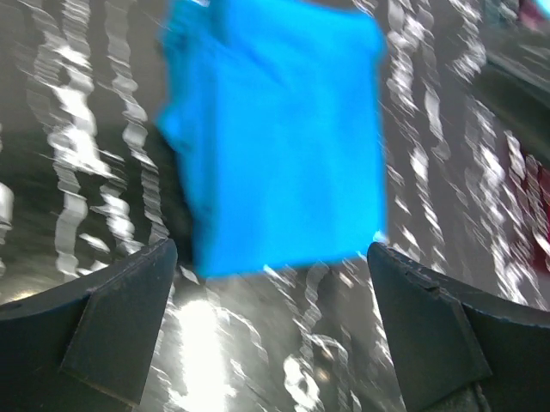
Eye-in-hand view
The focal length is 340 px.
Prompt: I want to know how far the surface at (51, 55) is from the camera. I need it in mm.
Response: 229

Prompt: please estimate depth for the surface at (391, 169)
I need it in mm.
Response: 346

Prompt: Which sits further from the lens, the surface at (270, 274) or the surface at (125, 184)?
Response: surface at (270, 274)

